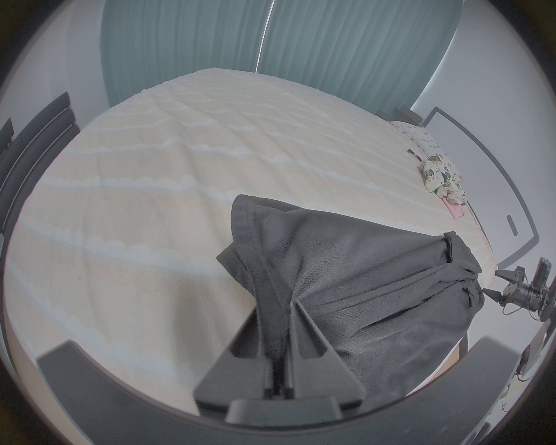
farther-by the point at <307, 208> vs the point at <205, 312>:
7.2 centimeters
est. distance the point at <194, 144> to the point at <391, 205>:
31.9 centimeters
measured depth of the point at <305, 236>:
13.8 centimeters
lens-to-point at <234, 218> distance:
12.9 centimeters
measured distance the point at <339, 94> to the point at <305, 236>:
168.4 centimeters
